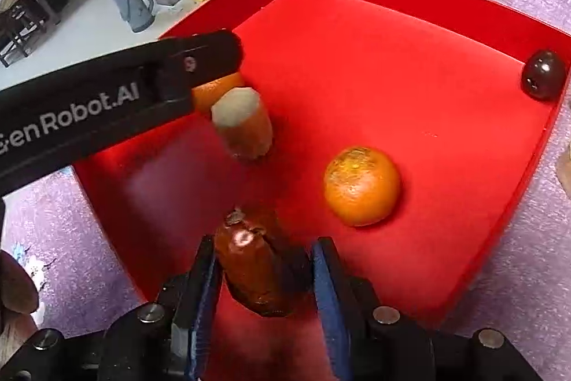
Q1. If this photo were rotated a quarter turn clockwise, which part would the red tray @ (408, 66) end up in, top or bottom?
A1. bottom

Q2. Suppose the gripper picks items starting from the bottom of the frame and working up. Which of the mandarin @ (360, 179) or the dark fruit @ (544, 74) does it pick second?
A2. the dark fruit

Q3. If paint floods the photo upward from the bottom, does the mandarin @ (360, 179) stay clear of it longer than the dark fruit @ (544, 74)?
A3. no

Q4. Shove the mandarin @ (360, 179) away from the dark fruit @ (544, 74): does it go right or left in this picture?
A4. left

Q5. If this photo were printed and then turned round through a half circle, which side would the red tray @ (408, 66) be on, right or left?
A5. left

